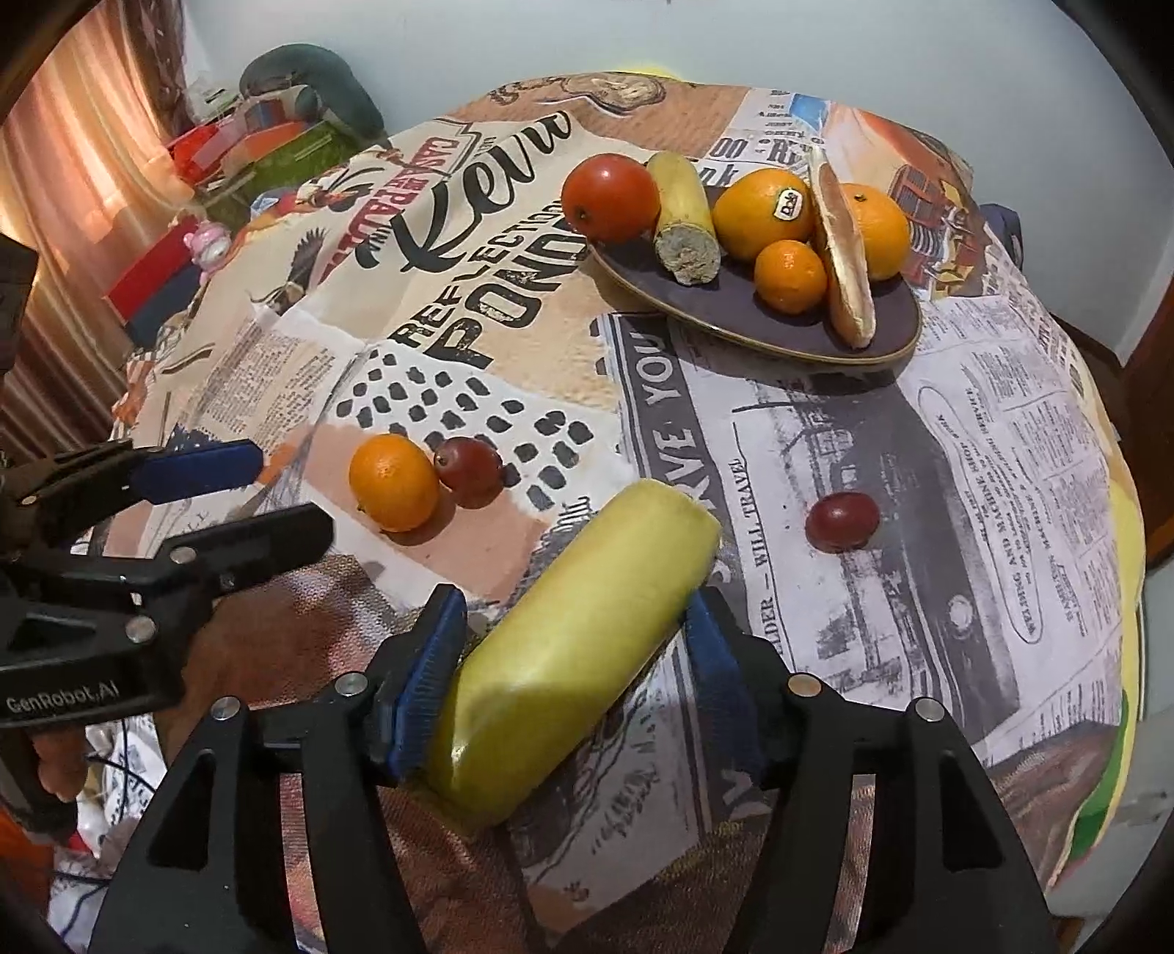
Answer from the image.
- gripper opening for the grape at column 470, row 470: 0.023 metres.
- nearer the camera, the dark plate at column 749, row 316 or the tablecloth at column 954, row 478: The tablecloth.
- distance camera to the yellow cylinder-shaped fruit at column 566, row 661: 0.097 metres.
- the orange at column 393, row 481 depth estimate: 0.134 metres.
